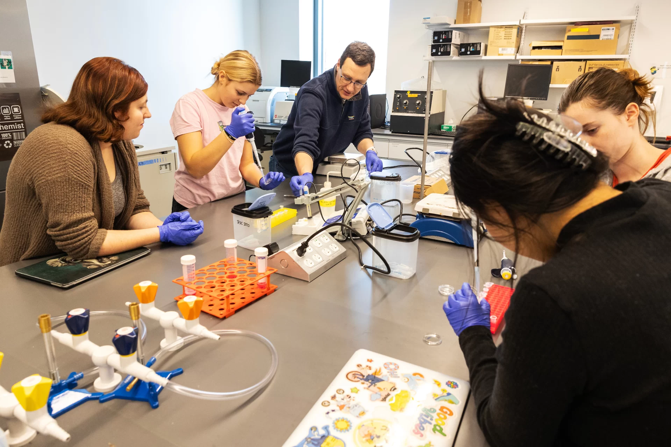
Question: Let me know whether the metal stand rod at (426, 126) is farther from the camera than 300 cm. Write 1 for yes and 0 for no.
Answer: 0

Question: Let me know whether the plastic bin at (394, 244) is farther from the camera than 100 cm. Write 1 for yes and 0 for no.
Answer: 1

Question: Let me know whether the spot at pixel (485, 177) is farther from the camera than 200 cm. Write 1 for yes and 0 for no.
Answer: 0

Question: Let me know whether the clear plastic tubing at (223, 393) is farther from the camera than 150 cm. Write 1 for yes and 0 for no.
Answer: 0

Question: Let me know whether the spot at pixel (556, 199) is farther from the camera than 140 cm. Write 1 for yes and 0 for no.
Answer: 0

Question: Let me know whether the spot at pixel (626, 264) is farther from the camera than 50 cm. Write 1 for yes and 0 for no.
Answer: 1

